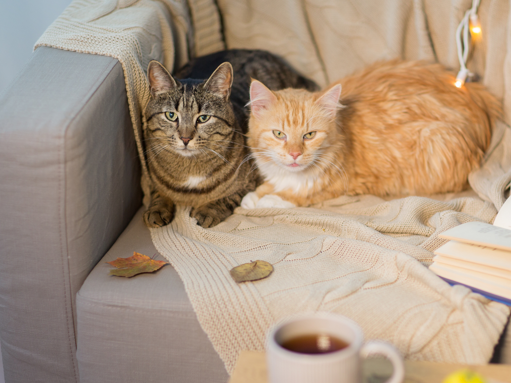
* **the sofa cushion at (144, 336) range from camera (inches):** 39.9
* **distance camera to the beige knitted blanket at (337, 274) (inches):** 41.9
